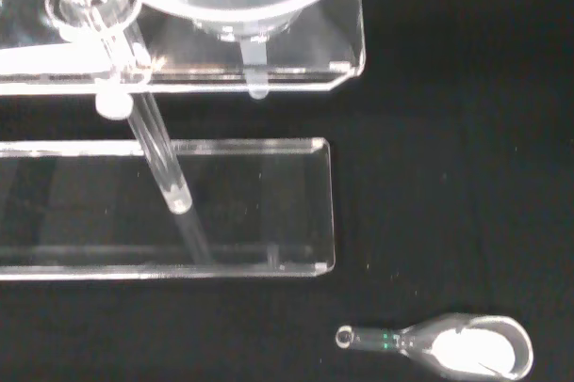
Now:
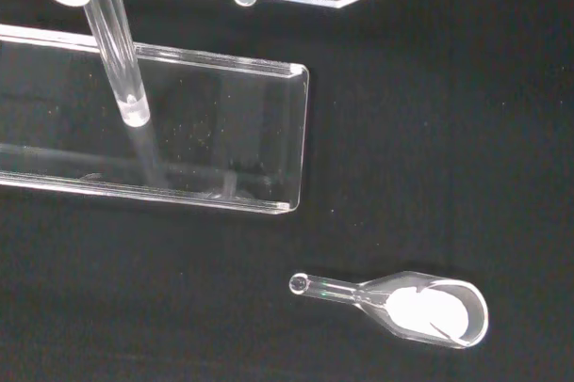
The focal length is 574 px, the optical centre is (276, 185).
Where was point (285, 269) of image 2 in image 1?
[330, 325]
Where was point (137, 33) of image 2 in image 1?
[172, 133]
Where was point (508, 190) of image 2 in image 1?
[532, 225]
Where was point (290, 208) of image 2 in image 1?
[328, 267]
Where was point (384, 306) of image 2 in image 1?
[430, 350]
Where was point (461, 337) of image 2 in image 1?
[510, 371]
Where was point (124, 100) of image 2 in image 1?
[169, 190]
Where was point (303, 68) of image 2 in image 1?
[323, 141]
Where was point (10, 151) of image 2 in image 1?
[75, 249]
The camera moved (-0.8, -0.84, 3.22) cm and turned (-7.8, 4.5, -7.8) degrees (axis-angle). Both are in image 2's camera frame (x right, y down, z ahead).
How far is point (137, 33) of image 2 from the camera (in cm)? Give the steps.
In image 1: (172, 133)
Lens distortion: small
With the camera's turn undone = (172, 133) rotated by (7.8, -4.5, 7.8) degrees = (136, 34)
Disparity in x = 136 - 137 = -1 px, too small to triangulate
Depth ≈ 36.0 cm
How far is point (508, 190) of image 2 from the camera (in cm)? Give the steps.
In image 1: (532, 225)
Lens distortion: small
With the camera's turn undone = (532, 225) rotated by (7.8, -4.5, 7.8) degrees = (477, 177)
Disparity in x = 477 - 508 = -31 px
Pixels from centre = 477 - 276 = 201 px
Depth = (focal length * move right - pixels from centre * move ahead) / disparity = (574 * (-0.8) - 201 * 3.22) / (-31) = (-459.2 - 647.22) / (-31) = -1106.42 / (-31) = 35.7 cm
